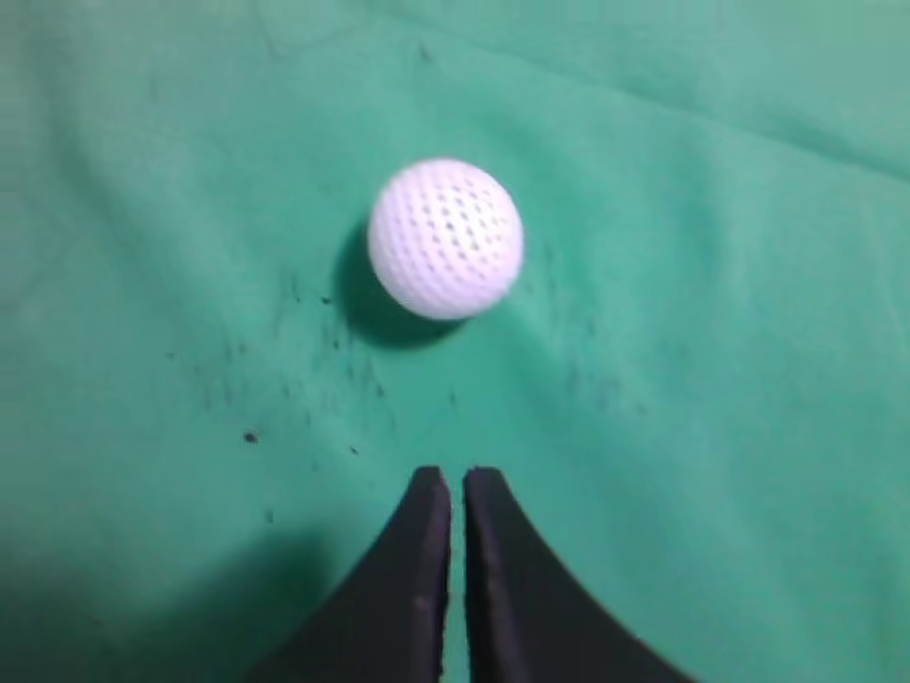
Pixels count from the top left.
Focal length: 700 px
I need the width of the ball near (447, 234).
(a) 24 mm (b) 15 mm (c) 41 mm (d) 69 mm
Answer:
(c) 41 mm
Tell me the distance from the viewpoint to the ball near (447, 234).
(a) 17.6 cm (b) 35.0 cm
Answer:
(a) 17.6 cm
